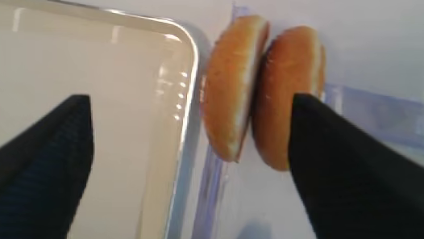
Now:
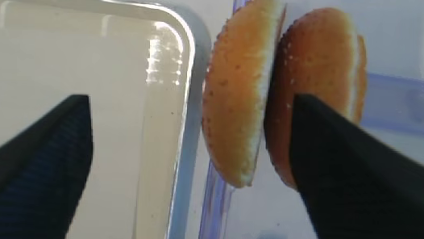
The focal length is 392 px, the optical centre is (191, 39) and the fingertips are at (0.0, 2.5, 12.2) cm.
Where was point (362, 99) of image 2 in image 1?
[321, 92]
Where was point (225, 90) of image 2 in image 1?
[218, 78]
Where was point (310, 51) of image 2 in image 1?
[284, 56]
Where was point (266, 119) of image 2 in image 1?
[251, 110]
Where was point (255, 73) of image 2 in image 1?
[241, 66]
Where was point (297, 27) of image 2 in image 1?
[276, 39]
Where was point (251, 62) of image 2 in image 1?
[238, 58]
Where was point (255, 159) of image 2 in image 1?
[240, 133]
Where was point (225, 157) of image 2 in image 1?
[217, 129]
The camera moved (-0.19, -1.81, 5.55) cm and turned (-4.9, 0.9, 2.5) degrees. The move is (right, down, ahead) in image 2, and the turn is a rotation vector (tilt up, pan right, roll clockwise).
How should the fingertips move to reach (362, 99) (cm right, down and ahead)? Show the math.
In image 1: (321, 92)
Lens distortion: small
Without the rotation = (321, 92) rotated by (4.9, -0.9, -2.5) degrees = (315, 53)
Disparity in x = 315 - 362 = -47 px
Pixels from centre = 315 - 191 = 124 px
Depth = (focal length * move right - pixels from centre * move ahead) / disparity = (392 * (-0.19) - 124 * 5.55) / (-47) = (-74.48 - 688.2) / (-47) = -762.68 / (-47) = 16.2 cm
Right of the camera = (x - centre x) * depth / focal length = (362 - 191) * 16.2 / 392 = 7.1 cm
Down from the camera = (y - centre y) * depth / focal length = (99 - 39) * 16.2 / 392 = 2.5 cm
From the fingertips = (right, down, depth) - fingertips = (7.1, 2.5, 16.2) - (0.0, 2.5, 12.2) = (7.1, 0.0, 4.0) cm
Is that point where the fingertips would close? no
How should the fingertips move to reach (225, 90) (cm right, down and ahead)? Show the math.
In image 1: (218, 78)
Lens distortion: small
Without the rotation = (218, 78) rotated by (4.9, -0.9, -2.5) degrees = (213, 43)
Disparity in y = 43 - 90 = -47 px
Pixels from centre = 43 - 39 = 4 px
Depth = (focal length * move down - pixels from centre * move ahead) / disparity = (392 * (-1.81) - 4 * 5.55) / (-47) = (-709.52 - 22.2) / (-47) = -731.72 / (-47) = 15.6 cm
Right of the camera = (x - centre x) * depth / focal length = (225 - 191) * 15.6 / 392 = 1.4 cm
Down from the camera = (y - centre y) * depth / focal length = (90 - 39) * 15.6 / 392 = 2.0 cm
From the fingertips = (right, down, depth) - fingertips = (1.4, 2.0, 15.6) - (0.0, 2.5, 12.2) = (1.4, -0.5, 3.4) cm
Is that point where the fingertips would close? no
